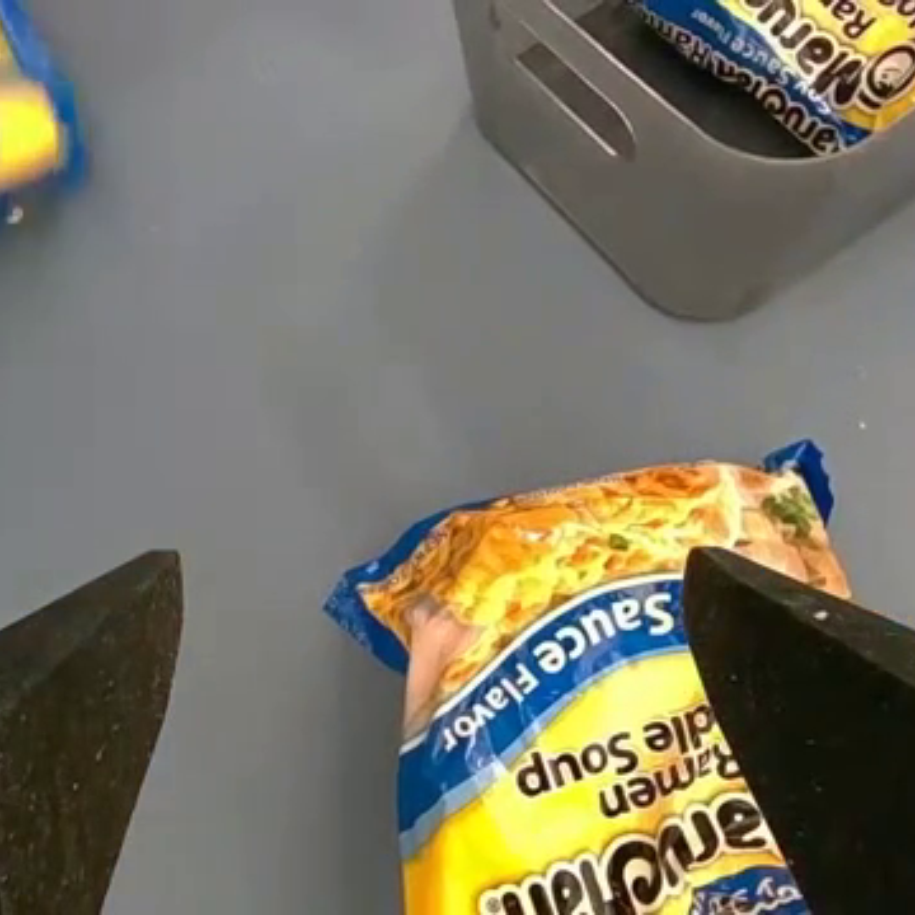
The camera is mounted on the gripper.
To touch the blue-yellow packet at column 840, row 62, the robot must shift its gripper 12.4 cm to the right, 7.9 cm up and 16.9 cm forward.
Right now, the blue-and-yellow noodle packet at column 573, row 799 is 8.7 cm from the gripper tips.
